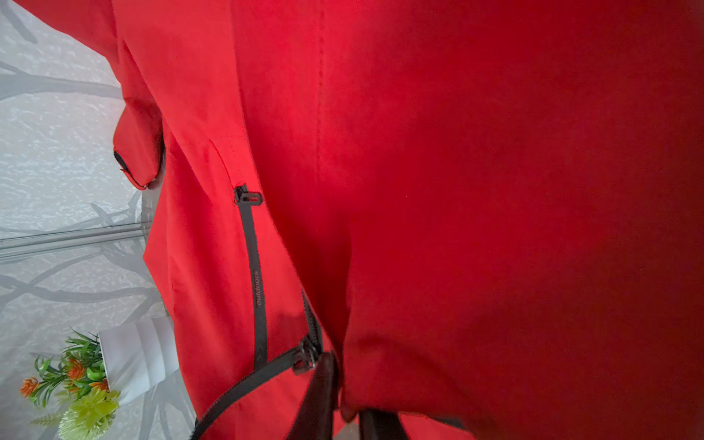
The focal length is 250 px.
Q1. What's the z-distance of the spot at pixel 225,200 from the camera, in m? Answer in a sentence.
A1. I'd estimate 0.21 m.

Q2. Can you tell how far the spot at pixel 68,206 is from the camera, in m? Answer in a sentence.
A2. It's roughly 0.57 m from the lens.

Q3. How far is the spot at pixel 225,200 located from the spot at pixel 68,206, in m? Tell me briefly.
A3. 0.65 m or so.

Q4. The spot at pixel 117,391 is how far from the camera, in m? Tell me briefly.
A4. 0.38 m from the camera.

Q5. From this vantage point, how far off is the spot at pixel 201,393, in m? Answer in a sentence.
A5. It's roughly 0.22 m from the lens.

